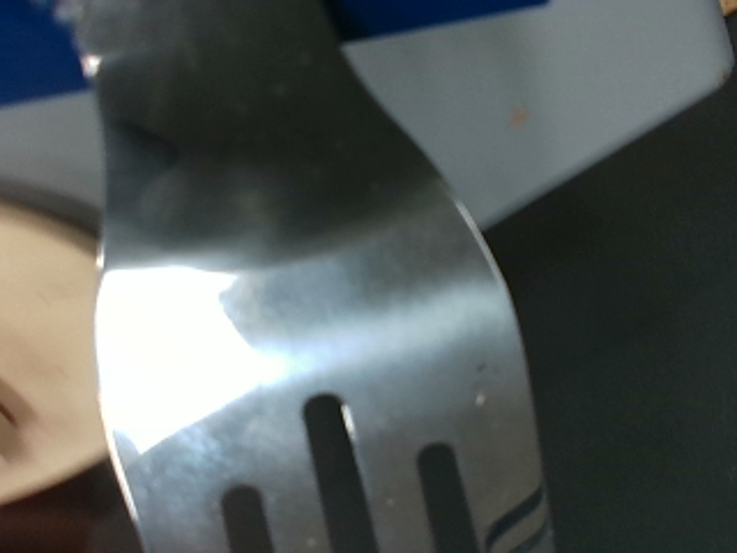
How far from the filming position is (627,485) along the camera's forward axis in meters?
0.313

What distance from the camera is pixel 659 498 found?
0.304 metres

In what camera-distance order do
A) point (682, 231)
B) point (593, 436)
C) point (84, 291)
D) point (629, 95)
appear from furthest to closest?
point (682, 231) → point (593, 436) → point (629, 95) → point (84, 291)

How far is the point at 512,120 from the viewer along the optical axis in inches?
8.10

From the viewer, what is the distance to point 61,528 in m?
0.230

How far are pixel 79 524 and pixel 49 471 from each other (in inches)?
0.80

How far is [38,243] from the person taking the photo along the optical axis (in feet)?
0.581

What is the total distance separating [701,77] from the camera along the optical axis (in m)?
0.211

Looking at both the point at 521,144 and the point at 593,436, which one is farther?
the point at 593,436

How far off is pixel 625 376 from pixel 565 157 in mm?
166

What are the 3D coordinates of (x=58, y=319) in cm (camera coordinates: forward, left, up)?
(19.2, 8.7, -1.2)

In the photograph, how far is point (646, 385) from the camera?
33.8 cm

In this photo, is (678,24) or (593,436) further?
(593,436)

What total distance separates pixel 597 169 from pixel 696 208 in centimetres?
6.1

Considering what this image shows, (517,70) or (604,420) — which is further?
(604,420)

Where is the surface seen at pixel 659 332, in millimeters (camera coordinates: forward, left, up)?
(351, -139, -29)

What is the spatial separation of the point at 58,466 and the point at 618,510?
22.6 cm

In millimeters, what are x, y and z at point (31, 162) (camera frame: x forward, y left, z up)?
(181, 89, 28)

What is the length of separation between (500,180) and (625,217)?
0.640 ft

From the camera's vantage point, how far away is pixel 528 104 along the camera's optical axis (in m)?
0.204

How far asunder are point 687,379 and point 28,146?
28.9 centimetres

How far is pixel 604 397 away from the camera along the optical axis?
0.344 metres

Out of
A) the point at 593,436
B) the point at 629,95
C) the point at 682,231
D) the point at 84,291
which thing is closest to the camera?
the point at 84,291
